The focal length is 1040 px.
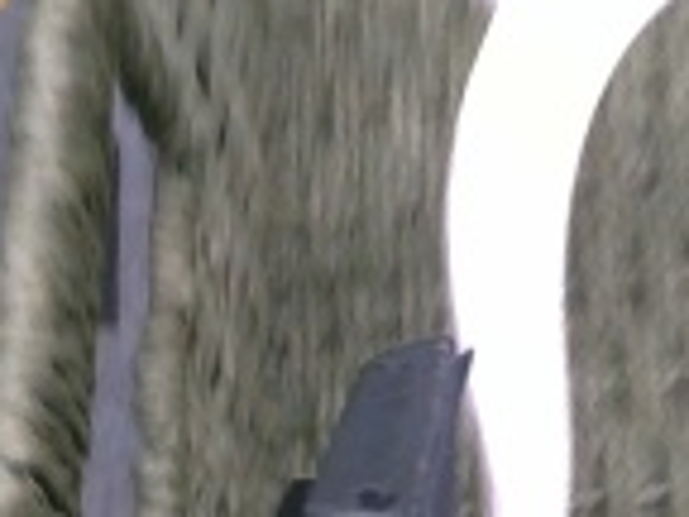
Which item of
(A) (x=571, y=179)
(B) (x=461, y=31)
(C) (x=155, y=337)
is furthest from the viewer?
(B) (x=461, y=31)

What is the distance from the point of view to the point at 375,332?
22.5 cm

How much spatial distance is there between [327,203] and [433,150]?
0.027 meters

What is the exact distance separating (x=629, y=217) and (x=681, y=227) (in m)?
0.012

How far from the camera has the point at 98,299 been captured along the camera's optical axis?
0.384 feet

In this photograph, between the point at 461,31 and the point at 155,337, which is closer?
the point at 155,337

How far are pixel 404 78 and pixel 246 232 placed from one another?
0.066 meters

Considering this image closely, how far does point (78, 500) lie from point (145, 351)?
0.046m

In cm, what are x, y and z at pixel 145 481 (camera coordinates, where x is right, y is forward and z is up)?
(-2.7, 14.6, -3.1)

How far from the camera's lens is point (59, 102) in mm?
114

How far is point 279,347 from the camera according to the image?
0.228m

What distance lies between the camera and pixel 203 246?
17.3cm

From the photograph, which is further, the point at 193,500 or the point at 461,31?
the point at 461,31

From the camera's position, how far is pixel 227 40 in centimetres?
20.4

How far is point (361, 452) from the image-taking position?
0.084 meters

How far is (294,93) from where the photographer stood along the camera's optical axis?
257mm

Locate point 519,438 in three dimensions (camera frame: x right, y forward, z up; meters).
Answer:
(0.036, 0.208, -0.037)

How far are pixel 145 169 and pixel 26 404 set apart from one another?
0.072 metres

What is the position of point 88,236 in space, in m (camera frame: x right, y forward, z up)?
(-0.026, 0.114, 0.002)

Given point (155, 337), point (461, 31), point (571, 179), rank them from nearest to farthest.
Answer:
point (155, 337), point (571, 179), point (461, 31)

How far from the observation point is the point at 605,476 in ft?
0.663

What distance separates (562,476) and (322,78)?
112 millimetres
